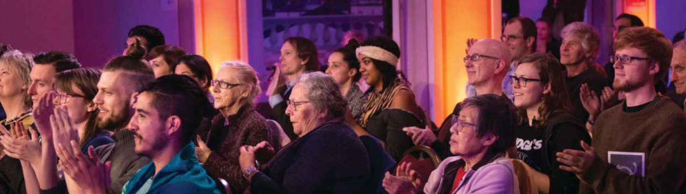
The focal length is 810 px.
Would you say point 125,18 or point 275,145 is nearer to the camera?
point 275,145

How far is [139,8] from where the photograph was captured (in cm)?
822

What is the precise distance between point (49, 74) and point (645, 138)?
2281 mm

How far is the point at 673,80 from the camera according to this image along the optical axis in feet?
11.2

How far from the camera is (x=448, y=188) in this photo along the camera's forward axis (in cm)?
257

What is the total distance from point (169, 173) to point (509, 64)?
2.15 meters

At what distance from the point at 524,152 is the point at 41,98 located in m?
1.68

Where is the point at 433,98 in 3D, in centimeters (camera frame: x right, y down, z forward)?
(68, 1, 608)

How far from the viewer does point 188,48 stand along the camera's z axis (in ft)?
23.2

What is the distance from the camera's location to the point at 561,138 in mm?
2862

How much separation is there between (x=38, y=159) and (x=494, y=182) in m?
1.38

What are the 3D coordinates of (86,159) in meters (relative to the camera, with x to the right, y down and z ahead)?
(-0.65, 0.16, 2.10)

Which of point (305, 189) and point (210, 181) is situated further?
point (305, 189)

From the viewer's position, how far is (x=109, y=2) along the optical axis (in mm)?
8290

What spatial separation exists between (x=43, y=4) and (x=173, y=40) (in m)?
1.26

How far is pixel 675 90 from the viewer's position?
3669mm

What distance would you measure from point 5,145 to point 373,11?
210 inches

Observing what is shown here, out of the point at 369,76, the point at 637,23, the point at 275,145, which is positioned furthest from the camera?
the point at 637,23

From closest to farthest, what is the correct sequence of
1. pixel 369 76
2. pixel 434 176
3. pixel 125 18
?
pixel 434 176 < pixel 369 76 < pixel 125 18

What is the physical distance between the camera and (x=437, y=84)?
19.9 feet

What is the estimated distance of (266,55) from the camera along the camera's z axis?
781 cm

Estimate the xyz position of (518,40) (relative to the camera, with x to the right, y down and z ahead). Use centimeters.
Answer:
(110, -35, 506)

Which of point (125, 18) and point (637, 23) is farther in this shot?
point (125, 18)
